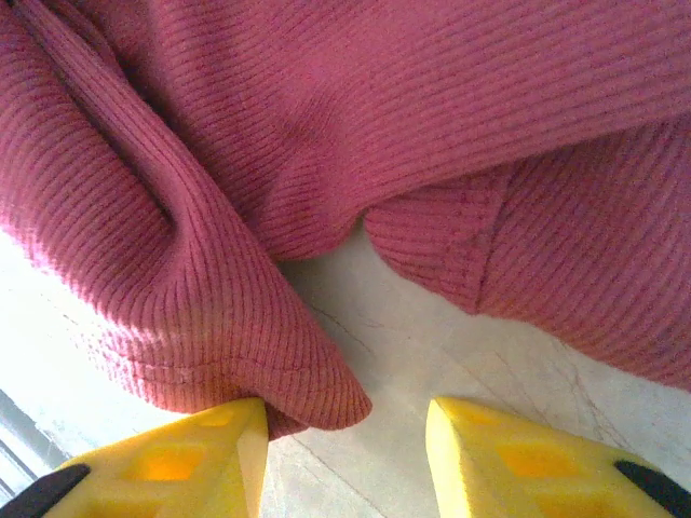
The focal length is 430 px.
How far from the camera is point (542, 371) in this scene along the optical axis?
0.257 feet

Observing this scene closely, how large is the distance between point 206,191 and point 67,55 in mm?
39

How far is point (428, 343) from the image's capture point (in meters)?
0.087

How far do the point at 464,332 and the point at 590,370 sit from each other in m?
0.022

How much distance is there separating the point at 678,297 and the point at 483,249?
0.025 m

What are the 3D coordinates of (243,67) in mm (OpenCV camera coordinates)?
(-19, -37, 81)

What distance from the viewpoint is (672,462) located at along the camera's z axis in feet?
0.240

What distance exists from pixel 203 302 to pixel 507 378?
0.059m

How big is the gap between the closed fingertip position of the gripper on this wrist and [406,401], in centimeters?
1.4

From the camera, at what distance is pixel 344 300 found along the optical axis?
0.302 feet

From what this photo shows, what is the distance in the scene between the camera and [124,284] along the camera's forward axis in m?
0.076

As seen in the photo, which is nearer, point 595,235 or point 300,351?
point 595,235

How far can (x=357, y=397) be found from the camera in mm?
89

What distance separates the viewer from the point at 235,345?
0.081 metres

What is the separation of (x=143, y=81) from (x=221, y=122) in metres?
0.022

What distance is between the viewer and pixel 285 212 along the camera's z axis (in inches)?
3.27

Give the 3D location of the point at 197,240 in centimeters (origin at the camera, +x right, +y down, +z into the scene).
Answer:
(-2.6, -0.4, 7.6)

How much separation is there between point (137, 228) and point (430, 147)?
2.15 inches

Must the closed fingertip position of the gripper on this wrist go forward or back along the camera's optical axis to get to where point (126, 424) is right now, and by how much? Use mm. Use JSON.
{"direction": "forward", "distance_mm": 51}

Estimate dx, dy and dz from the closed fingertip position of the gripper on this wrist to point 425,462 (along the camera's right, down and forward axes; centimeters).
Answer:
(1.8, 1.1, 0.3)

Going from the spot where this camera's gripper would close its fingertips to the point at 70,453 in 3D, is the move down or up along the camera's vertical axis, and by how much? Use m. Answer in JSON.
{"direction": "down", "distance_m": 0.043}

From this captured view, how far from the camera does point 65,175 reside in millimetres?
74

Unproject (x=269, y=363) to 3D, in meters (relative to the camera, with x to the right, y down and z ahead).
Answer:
(-0.014, 0.020, 0.082)
